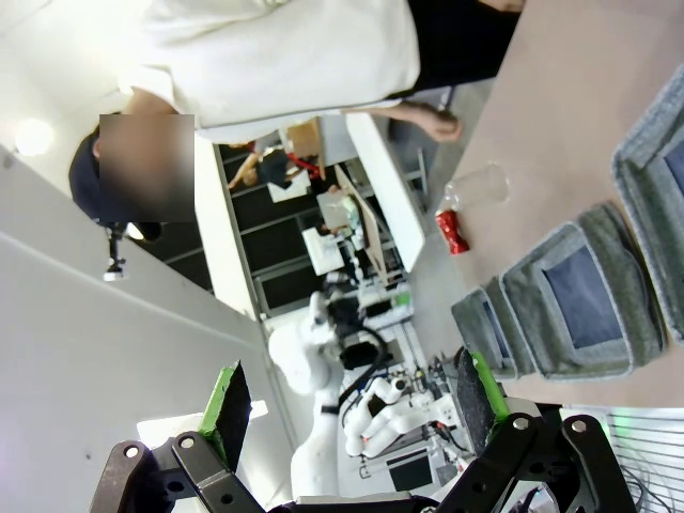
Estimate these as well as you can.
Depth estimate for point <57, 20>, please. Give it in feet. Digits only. 7.0
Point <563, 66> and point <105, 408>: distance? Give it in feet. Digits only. 7.8
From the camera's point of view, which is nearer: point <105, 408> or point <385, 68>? point <385, 68>
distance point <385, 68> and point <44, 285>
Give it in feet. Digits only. 6.4
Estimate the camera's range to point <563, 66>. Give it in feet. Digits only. 1.4
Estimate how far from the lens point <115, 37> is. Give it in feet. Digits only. 8.8
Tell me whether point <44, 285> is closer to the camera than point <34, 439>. nope
